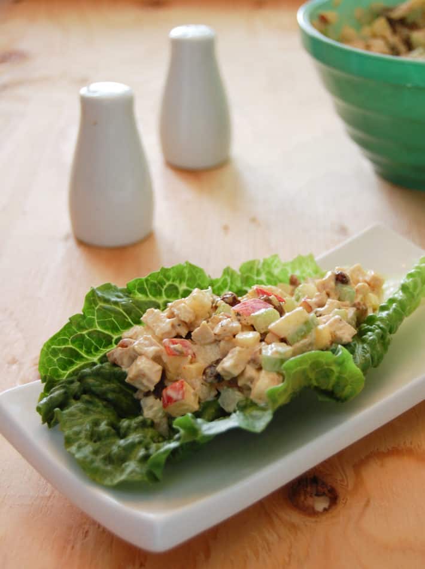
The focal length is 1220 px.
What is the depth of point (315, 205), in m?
0.68
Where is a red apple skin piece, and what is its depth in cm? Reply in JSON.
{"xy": [250, 306], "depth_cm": 47.6}
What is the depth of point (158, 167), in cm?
73.0
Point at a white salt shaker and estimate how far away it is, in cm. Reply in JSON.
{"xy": [109, 170], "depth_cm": 62.2}
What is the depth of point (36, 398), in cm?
46.6
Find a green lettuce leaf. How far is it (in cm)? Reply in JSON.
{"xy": [141, 298], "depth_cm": 50.9}
